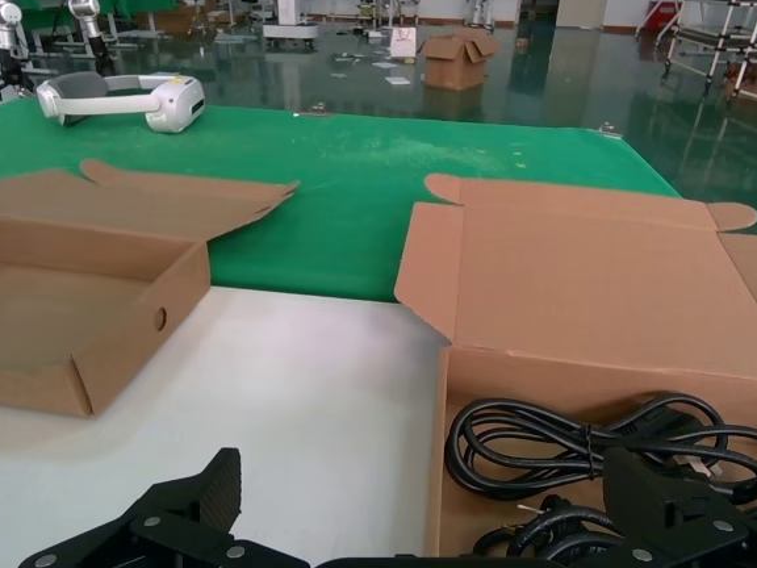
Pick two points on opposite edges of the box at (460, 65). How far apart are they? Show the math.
Real size ≈ 37.6 cm
Edges: (460, 29), (460, 88)
Size in the image = 88 - 29 = 59 px
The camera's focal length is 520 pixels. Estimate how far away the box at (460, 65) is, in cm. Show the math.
Depth = focal length · real size / size in the image = 520 · 37.6 / 59 = 331.4 cm
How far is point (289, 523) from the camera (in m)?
0.287
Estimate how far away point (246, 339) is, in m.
0.425
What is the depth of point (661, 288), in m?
0.393
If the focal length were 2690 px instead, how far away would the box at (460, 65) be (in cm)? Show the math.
Depth = focal length · real size / size in the image = 2690 · 37.6 / 59 = 1714.3 cm
